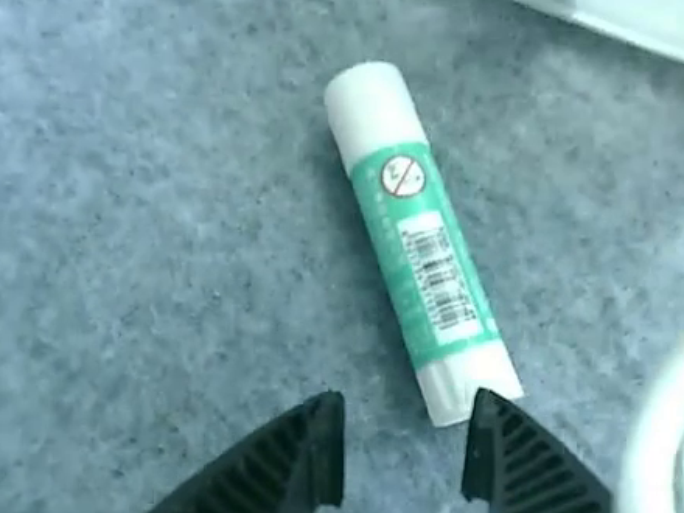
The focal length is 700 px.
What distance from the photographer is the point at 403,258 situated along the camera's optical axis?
14.7 centimetres

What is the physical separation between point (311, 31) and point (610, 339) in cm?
10.7

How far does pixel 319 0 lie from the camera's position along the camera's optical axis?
18.7cm

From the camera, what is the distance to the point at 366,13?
0.606 ft

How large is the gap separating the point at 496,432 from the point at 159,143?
0.11 m

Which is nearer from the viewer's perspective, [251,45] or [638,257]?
[638,257]

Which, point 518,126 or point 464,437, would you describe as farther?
point 518,126

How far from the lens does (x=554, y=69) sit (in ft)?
0.57

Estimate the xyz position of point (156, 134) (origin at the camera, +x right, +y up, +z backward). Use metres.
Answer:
(-0.045, 0.030, -0.178)

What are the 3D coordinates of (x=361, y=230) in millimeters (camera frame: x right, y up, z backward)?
(5, 6, -166)

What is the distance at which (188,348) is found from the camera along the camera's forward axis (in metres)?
0.16

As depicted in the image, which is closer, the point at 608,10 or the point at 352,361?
the point at 352,361

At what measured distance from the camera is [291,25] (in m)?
0.18

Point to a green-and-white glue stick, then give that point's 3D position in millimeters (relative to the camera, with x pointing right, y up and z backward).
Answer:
(417, 257), at (16, 0, -146)

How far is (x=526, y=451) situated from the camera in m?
0.11

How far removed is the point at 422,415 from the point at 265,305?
4.4 centimetres

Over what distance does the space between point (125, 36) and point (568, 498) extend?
0.511ft

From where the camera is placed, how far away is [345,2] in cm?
18.6
